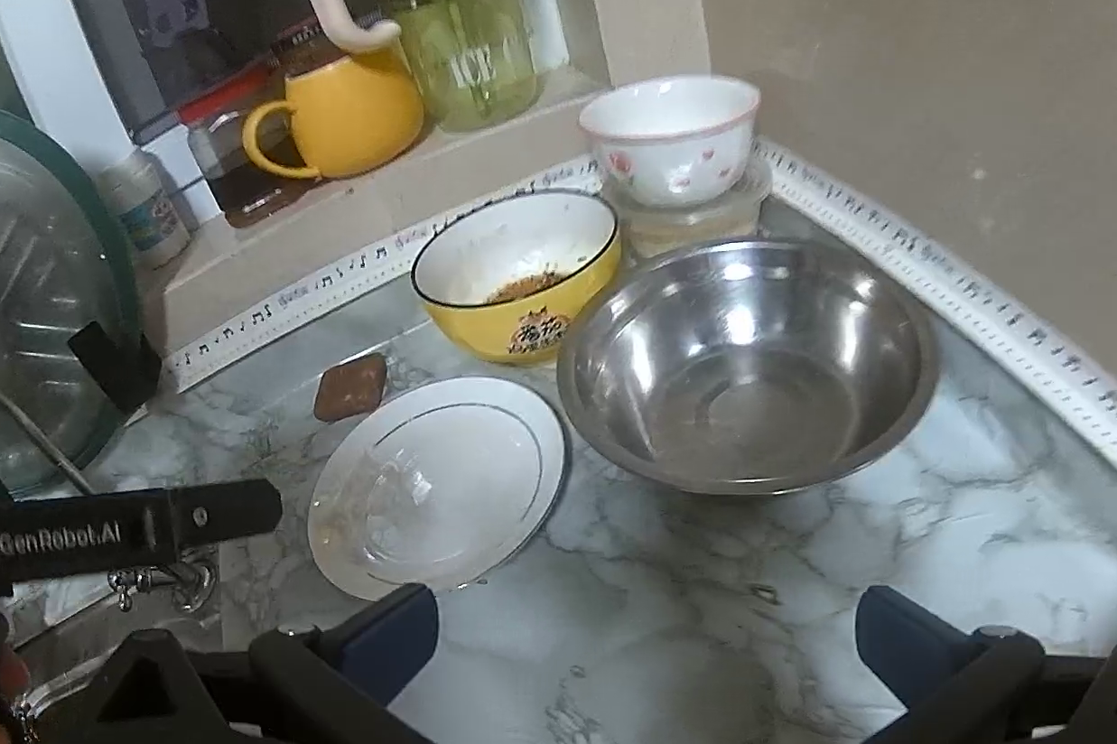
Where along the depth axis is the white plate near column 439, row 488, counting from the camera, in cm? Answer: 36.0 centimetres
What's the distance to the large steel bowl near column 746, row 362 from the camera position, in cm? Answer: 38.5 centimetres
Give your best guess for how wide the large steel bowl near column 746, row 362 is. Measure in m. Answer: 0.185 metres
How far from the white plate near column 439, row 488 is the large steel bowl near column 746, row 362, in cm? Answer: 18.9 centimetres
